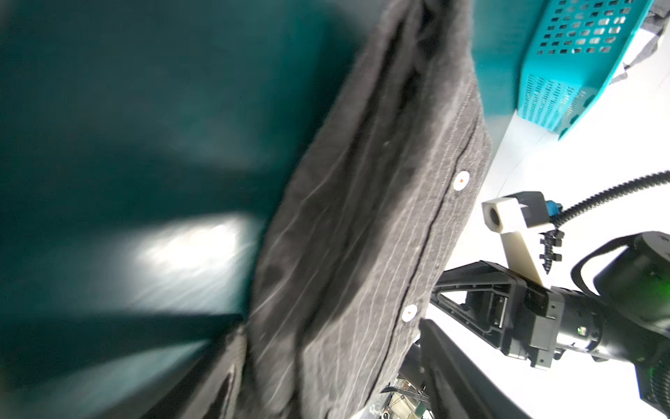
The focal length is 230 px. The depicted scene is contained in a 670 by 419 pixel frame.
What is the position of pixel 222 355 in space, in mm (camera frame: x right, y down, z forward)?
(-37, 47, 78)

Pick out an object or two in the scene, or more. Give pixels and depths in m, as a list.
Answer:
- teal lattice basket [565, 72]: 0.323 m

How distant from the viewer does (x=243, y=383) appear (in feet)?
0.305

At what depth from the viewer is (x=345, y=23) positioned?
75mm

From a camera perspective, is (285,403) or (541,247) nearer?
(285,403)

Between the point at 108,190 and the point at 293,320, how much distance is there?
6.7cm

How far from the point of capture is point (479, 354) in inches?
25.36

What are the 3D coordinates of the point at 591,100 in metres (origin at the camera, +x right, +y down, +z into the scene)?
(0.366, -0.136, 0.330)

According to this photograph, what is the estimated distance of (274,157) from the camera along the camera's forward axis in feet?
0.241

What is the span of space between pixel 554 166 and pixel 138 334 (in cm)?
73.9

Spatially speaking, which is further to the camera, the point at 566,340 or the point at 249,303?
the point at 566,340

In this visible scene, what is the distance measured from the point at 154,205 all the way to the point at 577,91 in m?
0.496

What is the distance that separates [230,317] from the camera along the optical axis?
8.5 cm

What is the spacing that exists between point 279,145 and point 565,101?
0.507 metres

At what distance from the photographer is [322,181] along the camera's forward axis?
84mm

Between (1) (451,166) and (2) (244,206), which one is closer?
(2) (244,206)

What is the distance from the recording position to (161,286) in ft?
0.201

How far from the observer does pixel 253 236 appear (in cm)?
7.9
